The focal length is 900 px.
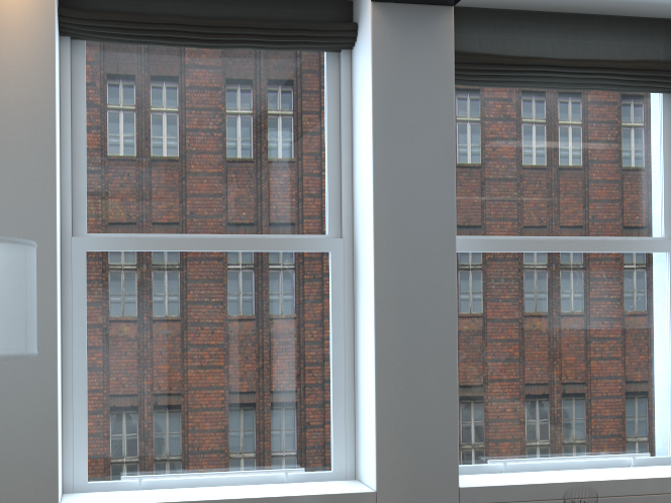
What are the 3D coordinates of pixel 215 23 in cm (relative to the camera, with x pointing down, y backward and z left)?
(-105, -417, 55)

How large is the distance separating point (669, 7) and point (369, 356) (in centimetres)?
235

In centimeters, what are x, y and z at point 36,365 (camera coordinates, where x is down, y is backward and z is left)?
(48, -367, 125)

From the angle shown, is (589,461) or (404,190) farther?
(589,461)

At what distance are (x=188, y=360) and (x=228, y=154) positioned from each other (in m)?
1.01

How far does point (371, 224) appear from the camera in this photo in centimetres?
411

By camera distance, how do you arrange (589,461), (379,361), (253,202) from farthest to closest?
(589,461) → (253,202) → (379,361)

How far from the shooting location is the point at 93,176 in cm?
414

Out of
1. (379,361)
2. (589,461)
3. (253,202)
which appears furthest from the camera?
(589,461)

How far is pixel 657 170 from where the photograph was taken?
4.90 m

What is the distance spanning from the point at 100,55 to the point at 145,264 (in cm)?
100

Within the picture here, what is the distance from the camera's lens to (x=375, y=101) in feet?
13.5

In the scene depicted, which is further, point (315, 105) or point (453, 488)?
point (315, 105)

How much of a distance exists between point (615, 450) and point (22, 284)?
3265 mm

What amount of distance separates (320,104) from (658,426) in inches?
95.4

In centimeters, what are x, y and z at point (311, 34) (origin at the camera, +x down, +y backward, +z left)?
(-102, -430, 12)

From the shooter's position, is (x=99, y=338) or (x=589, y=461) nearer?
(x=99, y=338)

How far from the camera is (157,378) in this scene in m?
4.12

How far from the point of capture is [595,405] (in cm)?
468

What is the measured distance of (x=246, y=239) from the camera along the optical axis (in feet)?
14.0

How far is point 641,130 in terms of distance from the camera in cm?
489

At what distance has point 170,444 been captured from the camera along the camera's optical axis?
4.11 meters

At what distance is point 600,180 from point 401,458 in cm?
185
